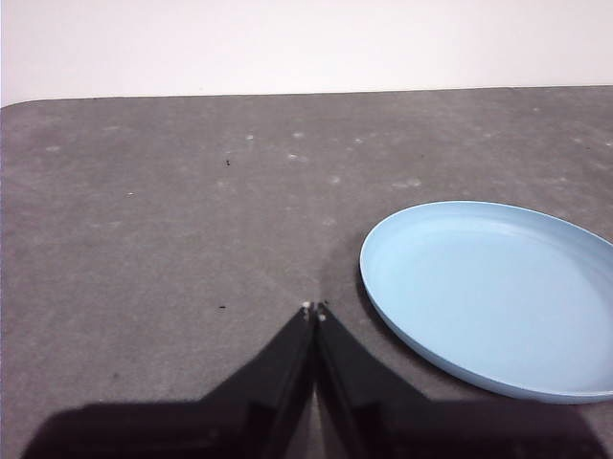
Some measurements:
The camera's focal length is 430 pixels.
From the camera, how far is point 78,149?

approx. 52.4 centimetres

depth from camera for point 419,302

approx. 30.4 centimetres

Point 492,44 vs point 167,379: is the first one farther from the camera?

yes

From this vantage point, how far off is point 228,287?

approx. 31.9 centimetres

Work out how far point 211,310 is from the camera's viewpoint.

approx. 29.9 centimetres

Camera distance of point 500,263?

approx. 34.4 centimetres

